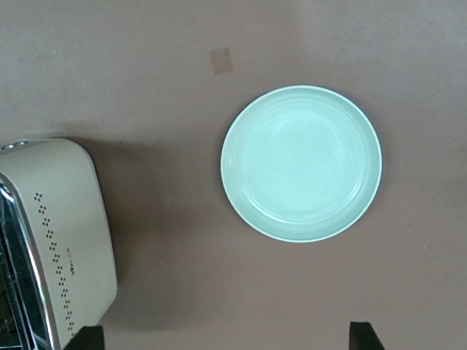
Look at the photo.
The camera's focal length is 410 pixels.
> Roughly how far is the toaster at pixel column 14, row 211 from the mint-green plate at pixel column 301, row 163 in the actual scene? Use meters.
Best guess: 0.321 meters.
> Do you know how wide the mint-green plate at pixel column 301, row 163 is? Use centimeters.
Close to 19.9 centimeters.
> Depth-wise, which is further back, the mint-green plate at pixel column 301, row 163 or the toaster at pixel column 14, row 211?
It's the mint-green plate.
